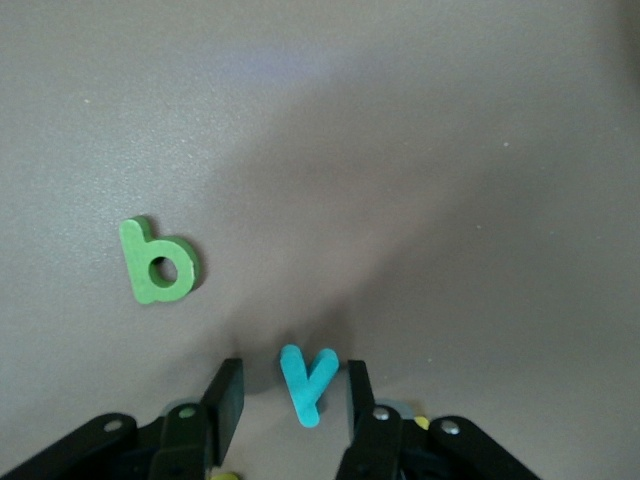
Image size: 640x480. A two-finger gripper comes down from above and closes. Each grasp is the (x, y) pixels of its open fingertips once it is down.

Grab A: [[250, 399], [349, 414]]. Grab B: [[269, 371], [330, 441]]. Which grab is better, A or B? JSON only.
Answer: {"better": "A", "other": "slips"}

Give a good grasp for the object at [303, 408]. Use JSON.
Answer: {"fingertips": [[284, 436], [358, 331]]}

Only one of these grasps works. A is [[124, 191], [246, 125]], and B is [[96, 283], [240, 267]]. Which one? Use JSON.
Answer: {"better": "B", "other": "misses"}

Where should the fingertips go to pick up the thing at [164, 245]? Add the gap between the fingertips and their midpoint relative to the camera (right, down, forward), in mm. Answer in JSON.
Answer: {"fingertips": [[103, 265], [225, 246]], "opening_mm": 47, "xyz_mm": [-60, 5, 147]}

